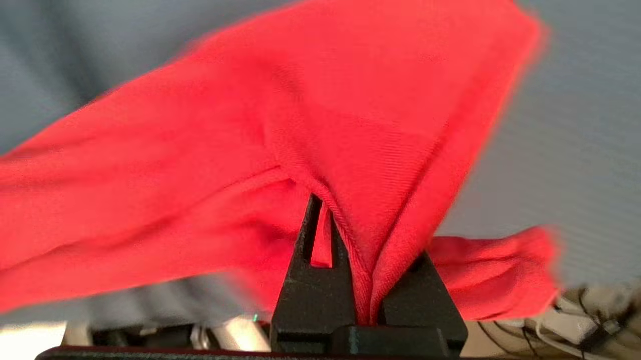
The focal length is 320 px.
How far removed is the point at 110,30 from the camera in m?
0.23

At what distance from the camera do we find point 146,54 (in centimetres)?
23.2

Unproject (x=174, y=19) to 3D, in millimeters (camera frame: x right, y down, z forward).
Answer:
(-103, -113, 222)

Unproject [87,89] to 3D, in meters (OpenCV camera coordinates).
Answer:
(-0.180, -0.071, 0.244)

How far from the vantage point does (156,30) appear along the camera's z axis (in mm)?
226

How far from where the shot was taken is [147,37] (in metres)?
0.23

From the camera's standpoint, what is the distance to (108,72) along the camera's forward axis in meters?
0.24

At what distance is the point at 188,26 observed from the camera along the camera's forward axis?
0.733 ft

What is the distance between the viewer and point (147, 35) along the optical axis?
0.746 feet

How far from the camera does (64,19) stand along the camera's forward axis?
224mm

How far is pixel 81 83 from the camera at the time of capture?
242mm

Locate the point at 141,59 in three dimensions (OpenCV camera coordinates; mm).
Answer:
(-133, -90, 235)

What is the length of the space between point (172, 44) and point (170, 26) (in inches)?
0.46
